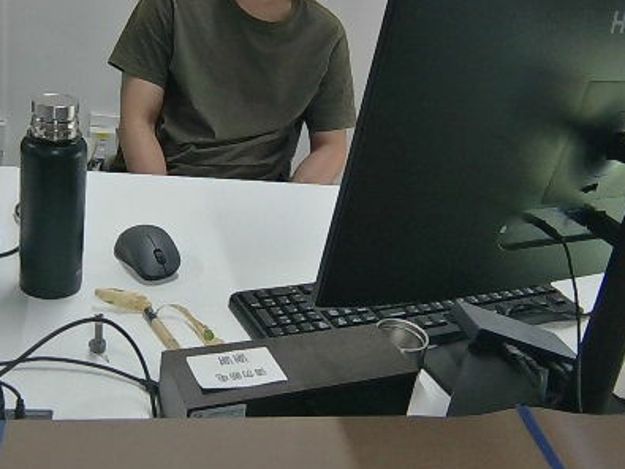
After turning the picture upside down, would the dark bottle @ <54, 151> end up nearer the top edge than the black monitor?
yes

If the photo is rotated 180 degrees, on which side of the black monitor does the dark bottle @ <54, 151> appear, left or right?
right

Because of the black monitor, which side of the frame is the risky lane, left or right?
right

